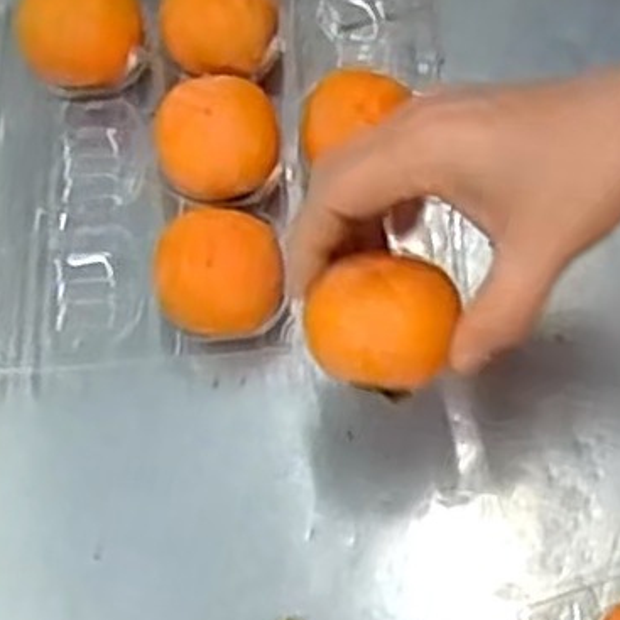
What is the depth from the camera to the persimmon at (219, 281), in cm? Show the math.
Edge pixels: (219, 206), (219, 341)
True span parallel to the image plane ≈ 5.8 cm
Apparent span = 341 − 206 = 135 px
Focal length ≈ 1120 px
Depth = focal length × true span ÷ apparent span = 1120 × 5.8 ÷ 135 = 48.1 cm
